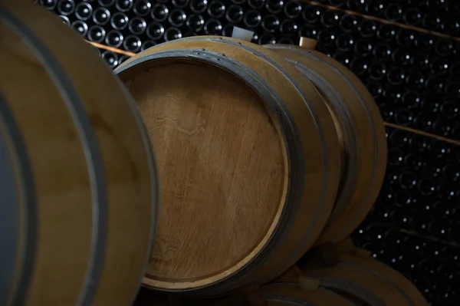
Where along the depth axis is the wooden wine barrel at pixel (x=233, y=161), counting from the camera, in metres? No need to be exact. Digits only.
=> 2.6
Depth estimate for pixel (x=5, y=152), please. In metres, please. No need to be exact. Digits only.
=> 1.6
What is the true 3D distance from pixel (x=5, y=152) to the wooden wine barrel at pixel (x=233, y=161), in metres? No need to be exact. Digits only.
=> 1.1
